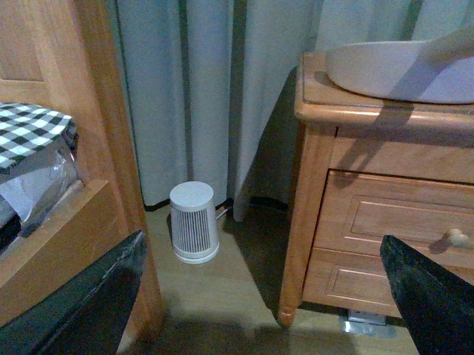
<question>gripper pushed 310 mm where it points... still short of the round knob seen at (458, 238)?</question>
<answer>No.</answer>
<question>Is the round knob seen at (458, 238) right of the gripper or left of it?</question>
<answer>Right.</answer>
<question>Please find the distance between the black-and-white checked pillow seen at (32, 136) and the gripper's fingertips. I need it in millimetres.</question>
<answer>~286 mm.</answer>
